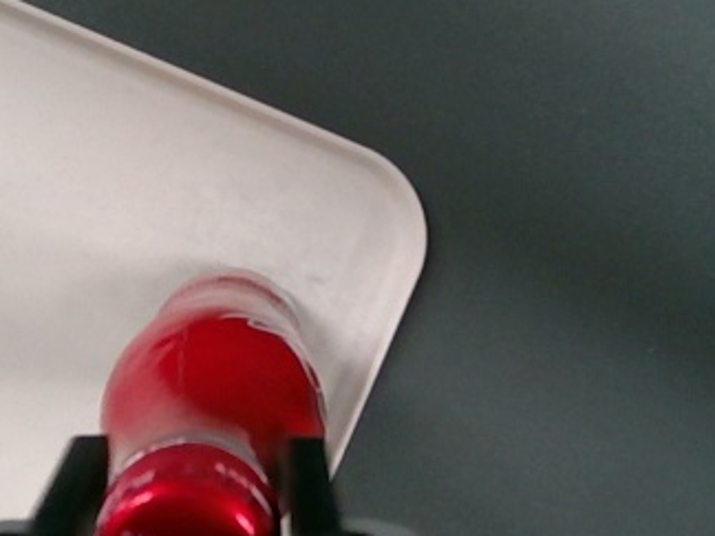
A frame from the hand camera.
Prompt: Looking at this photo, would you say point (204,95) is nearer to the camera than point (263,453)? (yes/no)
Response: No

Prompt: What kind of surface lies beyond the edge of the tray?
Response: A plain dark grey surface

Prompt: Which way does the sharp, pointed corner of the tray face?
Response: The tray's visible corner isn't sharp; it is rounded and faces right.

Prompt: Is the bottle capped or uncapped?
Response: The bottle is capped.

